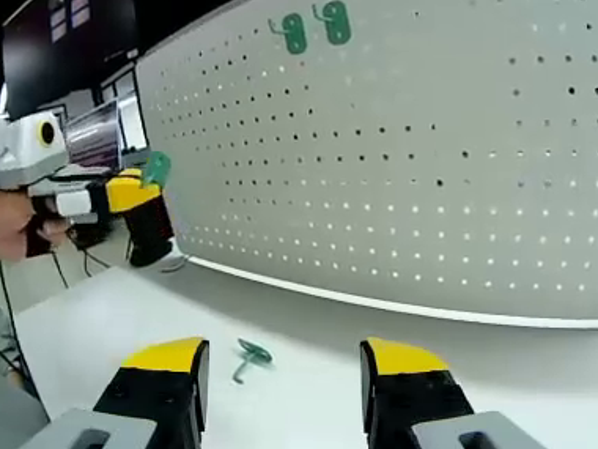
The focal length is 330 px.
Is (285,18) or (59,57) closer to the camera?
(285,18)

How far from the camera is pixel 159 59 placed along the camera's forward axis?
438mm

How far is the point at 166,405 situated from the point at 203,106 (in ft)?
1.380

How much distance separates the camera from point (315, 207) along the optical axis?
38.0cm

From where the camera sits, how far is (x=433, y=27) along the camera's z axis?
0.750 ft

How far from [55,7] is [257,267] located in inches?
33.34

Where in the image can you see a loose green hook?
[251, 353]

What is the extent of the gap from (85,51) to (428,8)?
0.755 meters

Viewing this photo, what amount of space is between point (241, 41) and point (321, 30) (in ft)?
0.359

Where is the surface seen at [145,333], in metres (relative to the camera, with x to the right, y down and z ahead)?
(-0.199, 0.149, 0.393)

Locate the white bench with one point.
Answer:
[465,383]

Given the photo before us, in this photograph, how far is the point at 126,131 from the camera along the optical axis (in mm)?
4824

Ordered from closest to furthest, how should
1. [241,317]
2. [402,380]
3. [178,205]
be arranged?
[402,380], [241,317], [178,205]

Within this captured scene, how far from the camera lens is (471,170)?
0.866 feet

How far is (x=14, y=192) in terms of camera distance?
0.231 m

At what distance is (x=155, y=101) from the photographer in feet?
1.585

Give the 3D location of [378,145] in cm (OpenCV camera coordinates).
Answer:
(7.7, -7.4, 30.6)

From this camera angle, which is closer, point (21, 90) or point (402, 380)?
point (402, 380)

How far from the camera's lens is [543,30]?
0.579ft
